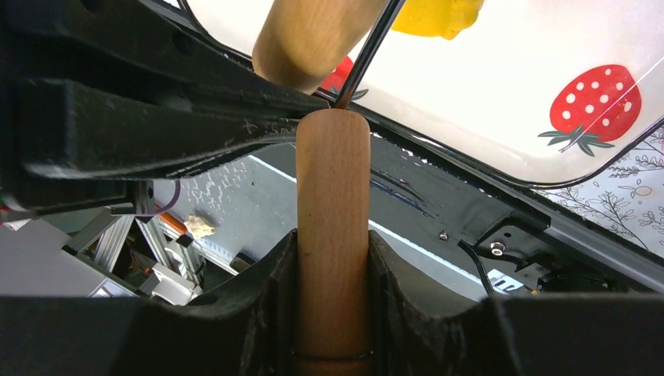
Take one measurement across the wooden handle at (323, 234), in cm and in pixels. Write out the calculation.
Real span ~ 2.4 cm
Opposite edges: (298, 234), (367, 234)
Apparent span = 367 - 298 = 69 px
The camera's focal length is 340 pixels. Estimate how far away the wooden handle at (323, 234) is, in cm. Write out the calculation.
Distance = focal length * real span / apparent span = 340 * 2.4 / 69 = 11.8 cm
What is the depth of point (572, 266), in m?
0.305
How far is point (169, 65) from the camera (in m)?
0.105
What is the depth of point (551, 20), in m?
0.195
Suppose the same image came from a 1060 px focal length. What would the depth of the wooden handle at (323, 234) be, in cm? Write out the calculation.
Distance = focal length * real span / apparent span = 1060 * 2.4 / 69 = 36.9 cm
